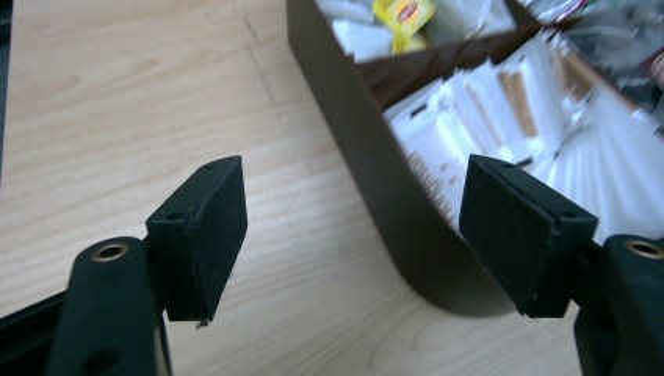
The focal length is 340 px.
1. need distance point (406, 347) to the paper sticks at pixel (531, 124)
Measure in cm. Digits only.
11.8
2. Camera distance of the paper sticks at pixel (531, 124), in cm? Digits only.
16.0
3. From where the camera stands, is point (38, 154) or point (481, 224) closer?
point (481, 224)
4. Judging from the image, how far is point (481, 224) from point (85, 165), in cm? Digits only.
20.2
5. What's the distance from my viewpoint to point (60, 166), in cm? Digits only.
18.6
